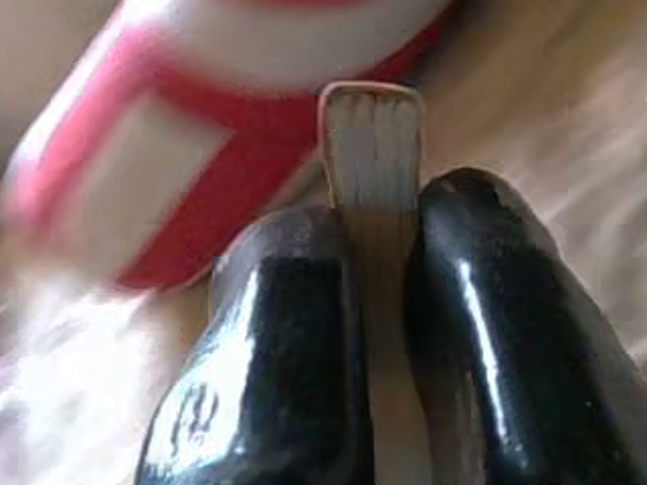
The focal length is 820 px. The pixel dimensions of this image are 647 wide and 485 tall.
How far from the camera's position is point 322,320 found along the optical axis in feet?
0.218

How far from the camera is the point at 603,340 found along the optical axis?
66 mm

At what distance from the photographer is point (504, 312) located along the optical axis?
0.217ft

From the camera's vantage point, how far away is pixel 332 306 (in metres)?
0.069

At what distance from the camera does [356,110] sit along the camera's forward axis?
0.098m

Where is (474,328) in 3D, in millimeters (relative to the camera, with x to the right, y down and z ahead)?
(13, 7, 67)

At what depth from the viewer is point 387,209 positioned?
0.094 meters

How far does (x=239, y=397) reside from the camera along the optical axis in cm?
6.2

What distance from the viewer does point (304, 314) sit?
6.7 centimetres

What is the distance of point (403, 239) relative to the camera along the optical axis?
0.306 ft
